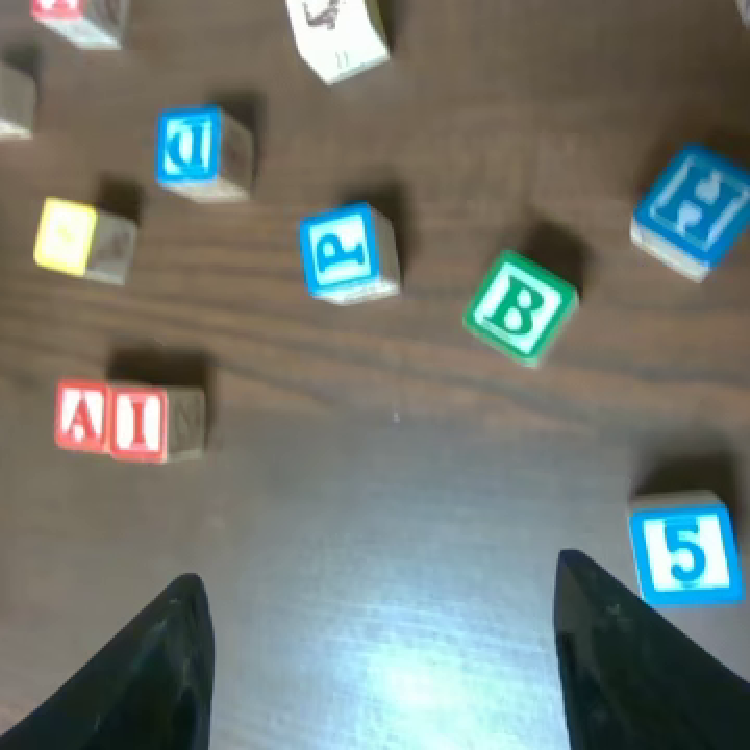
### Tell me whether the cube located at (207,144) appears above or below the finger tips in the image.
above

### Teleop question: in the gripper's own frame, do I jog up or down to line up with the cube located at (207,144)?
up

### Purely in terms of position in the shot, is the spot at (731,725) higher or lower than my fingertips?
lower

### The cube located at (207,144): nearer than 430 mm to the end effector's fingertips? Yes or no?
yes

